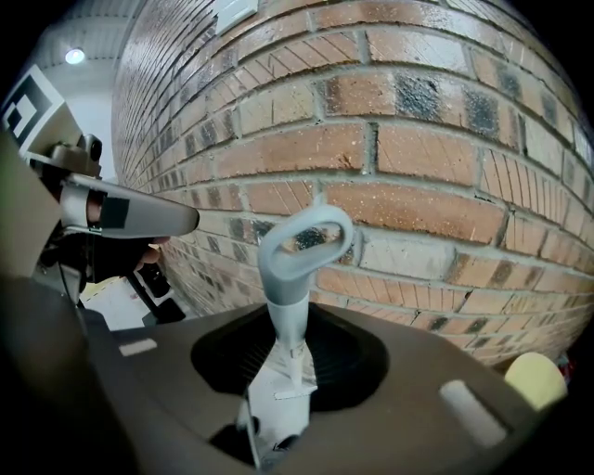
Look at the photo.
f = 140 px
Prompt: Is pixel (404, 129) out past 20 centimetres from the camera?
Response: Nope.

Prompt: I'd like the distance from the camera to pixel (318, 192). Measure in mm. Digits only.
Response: 161

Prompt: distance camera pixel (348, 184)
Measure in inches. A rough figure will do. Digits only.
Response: 6

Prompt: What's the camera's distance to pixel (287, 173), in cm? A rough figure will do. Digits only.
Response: 17

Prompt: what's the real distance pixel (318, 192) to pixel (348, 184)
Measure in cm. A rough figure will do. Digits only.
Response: 4

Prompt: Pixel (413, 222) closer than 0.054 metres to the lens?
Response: Nope.

